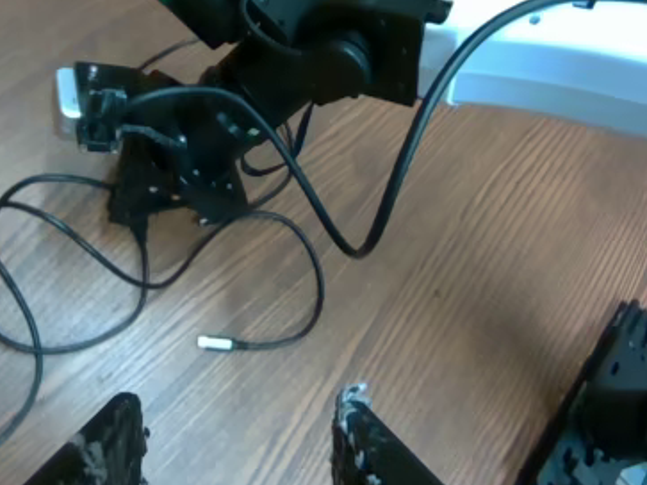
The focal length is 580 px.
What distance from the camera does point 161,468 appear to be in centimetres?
45.1

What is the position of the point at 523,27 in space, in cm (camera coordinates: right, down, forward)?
(8.7, -9.5, 26.4)

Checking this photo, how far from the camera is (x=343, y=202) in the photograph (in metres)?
0.59

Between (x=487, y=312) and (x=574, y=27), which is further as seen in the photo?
(x=487, y=312)

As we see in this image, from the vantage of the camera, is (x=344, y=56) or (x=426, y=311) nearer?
(x=344, y=56)

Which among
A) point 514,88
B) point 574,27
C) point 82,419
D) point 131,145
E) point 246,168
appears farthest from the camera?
point 246,168

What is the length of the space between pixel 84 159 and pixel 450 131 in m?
0.40

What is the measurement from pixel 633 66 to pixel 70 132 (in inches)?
11.30

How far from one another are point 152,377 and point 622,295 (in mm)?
535

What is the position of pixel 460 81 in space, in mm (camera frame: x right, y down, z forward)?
(66, -79, 292)

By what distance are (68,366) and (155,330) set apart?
0.246 ft

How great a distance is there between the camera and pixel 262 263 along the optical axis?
534 mm

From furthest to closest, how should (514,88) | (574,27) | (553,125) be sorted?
(553,125)
(514,88)
(574,27)

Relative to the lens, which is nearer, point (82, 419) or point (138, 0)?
point (82, 419)

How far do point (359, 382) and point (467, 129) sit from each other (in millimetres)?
319

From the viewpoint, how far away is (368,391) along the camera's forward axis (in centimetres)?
54.2

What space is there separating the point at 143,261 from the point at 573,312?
46.3cm

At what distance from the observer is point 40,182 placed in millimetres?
468

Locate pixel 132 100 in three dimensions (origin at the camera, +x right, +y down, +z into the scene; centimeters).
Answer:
(-11.5, -8.6, 33.6)

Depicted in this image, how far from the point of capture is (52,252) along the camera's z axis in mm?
458

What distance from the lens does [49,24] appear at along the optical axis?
0.51m

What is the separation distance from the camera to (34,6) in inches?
19.95

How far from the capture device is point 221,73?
1.157 feet
